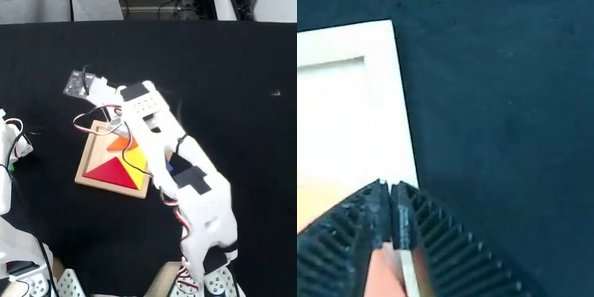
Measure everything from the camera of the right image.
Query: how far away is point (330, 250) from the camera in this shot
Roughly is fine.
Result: Roughly 10 centimeters.
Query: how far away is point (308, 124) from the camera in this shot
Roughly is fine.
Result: Roughly 14 centimeters.
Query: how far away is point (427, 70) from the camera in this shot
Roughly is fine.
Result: Roughly 15 centimeters.
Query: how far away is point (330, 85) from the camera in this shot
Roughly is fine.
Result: Roughly 14 centimeters.
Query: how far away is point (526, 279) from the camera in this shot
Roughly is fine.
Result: Roughly 9 centimeters.
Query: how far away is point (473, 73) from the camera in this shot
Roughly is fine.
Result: Roughly 15 centimeters.
